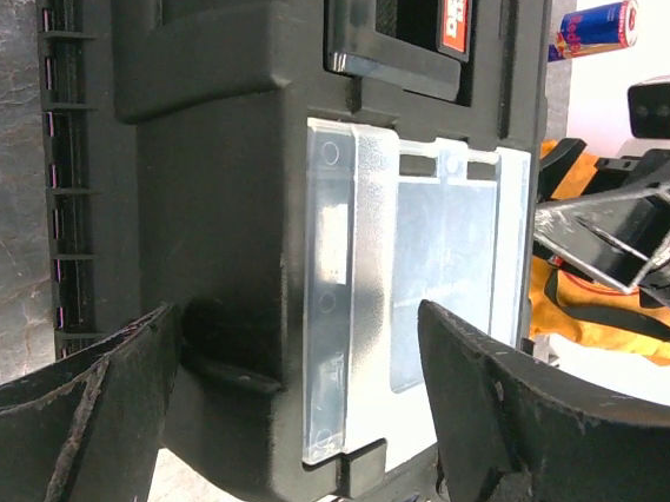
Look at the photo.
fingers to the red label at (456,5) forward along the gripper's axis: 9.1 cm
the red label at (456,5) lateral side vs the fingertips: right
